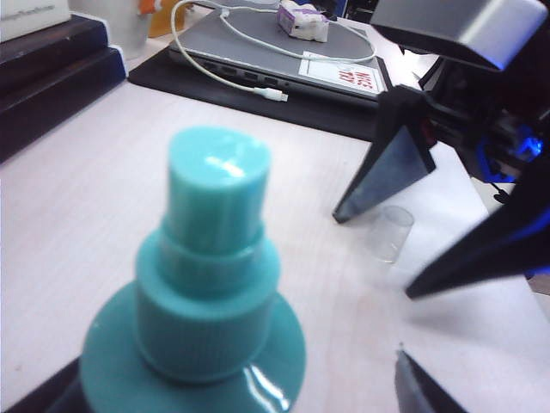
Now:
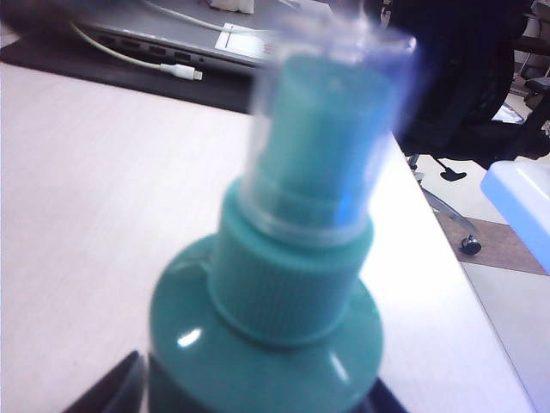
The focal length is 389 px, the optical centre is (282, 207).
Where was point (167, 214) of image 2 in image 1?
[272, 210]
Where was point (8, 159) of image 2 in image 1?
[152, 161]
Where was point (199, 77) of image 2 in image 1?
[285, 99]
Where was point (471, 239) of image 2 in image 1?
hidden
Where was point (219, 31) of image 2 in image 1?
[300, 59]
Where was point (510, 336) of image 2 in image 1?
out of view
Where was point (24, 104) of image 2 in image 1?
[155, 118]
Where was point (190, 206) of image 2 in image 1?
[289, 206]
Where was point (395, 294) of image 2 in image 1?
hidden
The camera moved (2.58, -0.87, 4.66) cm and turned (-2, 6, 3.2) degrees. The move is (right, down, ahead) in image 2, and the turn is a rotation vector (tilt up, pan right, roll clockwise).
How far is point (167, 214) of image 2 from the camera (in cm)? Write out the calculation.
Match in image 1: (272, 210)
Lens distortion: small
Without the rotation = (272, 210) rotated by (2, -6, -3.2) degrees = (231, 198)
Disparity in x = 231 - 167 = 64 px
Pixels from centre = 231 - 282 = -51 px
Depth = (focal length · move right - pixels from centre · move ahead) / disparity = (389 · 2.58 - (-51) · 4.66) / 64 = (1003.62 - (-237.66)) / 64 = 1241.28 / 64 = 19.4 cm
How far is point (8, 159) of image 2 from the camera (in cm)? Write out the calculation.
Match in image 1: (152, 161)
Lens distortion: small
Without the rotation = (152, 161) rotated by (2, -6, -3.2) degrees = (101, 154)
Disparity in x = 101 - 8 = 93 px
Pixels from centre = 101 - 282 = -181 px
Depth = (focal length · move right - pixels from centre · move ahead) / disparity = (389 · 2.58 - (-181) · 4.66) / 93 = (1003.62 - (-843.46)) / 93 = 1847.08 / 93 = 19.9 cm
